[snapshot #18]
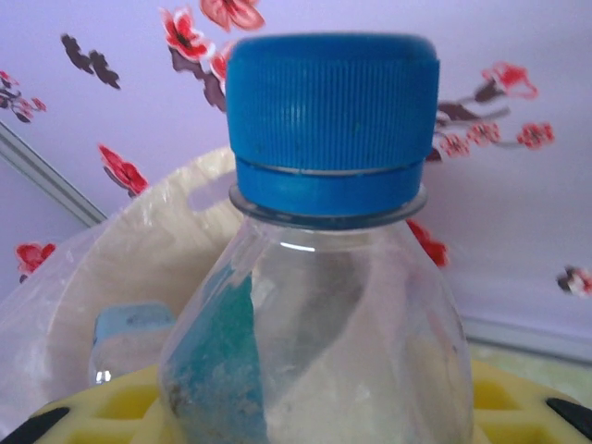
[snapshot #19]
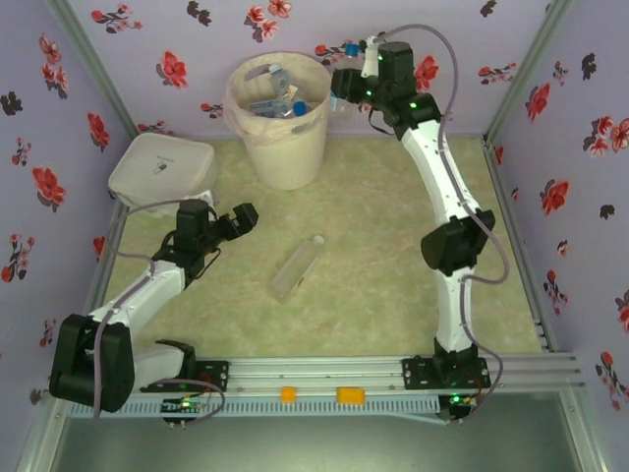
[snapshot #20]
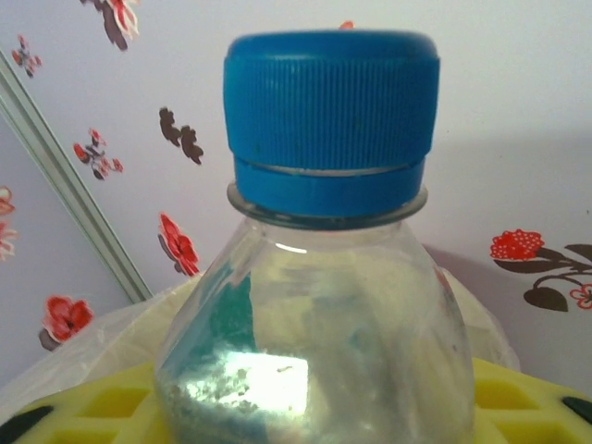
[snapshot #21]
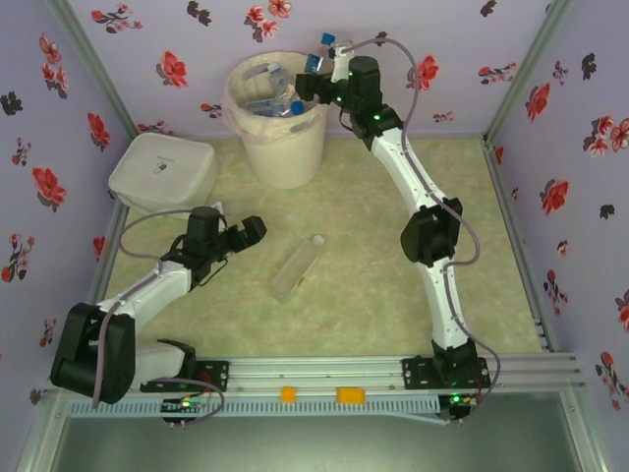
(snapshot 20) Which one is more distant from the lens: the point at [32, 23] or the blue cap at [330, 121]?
The point at [32, 23] is further.
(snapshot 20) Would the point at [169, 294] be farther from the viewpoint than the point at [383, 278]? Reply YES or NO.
YES
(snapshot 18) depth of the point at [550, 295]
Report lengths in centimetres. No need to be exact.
The point at [550, 295] sits about 37 cm away.
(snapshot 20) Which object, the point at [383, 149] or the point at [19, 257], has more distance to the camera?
I think the point at [19, 257].
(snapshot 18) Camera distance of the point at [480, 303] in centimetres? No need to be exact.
About 43 cm from the camera.
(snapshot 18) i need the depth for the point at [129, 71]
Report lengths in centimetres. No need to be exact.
About 36 cm.
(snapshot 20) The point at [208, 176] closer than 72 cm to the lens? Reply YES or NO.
YES
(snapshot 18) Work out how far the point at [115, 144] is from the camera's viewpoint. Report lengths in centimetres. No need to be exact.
Its depth is about 48 cm.
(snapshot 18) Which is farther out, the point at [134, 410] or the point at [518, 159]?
The point at [518, 159] is further away.
